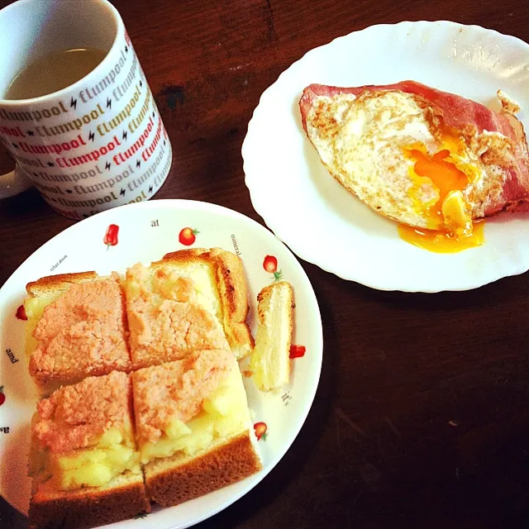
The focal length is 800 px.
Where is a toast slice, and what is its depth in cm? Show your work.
Location: (193, 426)
Edges: (190, 498), (195, 353)
Size in pixels = √((195 - 190)² + (498 - 353)²) = 145 px
Physical size ≈ 6.9 cm
Distance from the camera = focal length · physical size / size in pixels = 800 · 6.9 / 145 = 38.1 cm
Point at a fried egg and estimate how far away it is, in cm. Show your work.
Location: (405, 164)
Edges: (316, 100), (481, 226)
Size in pixels = √((481 - 316)² + (226 - 100)²) = 208 px
Physical size ≈ 12.4 cm
Distance from the camera = focal length · physical size / size in pixels = 800 · 12.4 / 208 = 47.7 cm
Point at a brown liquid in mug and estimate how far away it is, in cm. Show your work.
Location: (54, 73)
Edges: (3, 96), (105, 51)
Size in pixels = √((105 - 3)² + (96 - 51)²) = 111 px
Physical size ≈ 6.0 cm
Distance from the camera = focal length · physical size / size in pixels = 800 · 6.0 / 111 = 43.2 cm
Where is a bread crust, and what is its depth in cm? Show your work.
Location: (201, 471)
Edges: (146, 489), (256, 453)
Size in pixels = √((256 - 146)² + (489 - 453)²) = 116 px
Physical size ≈ 5.5 cm
Distance from the camera = focal length · physical size / size in pixels = 800 · 5.5 / 116 = 37.9 cm
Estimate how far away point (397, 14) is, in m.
0.542
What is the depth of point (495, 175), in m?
0.466
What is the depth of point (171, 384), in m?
0.387
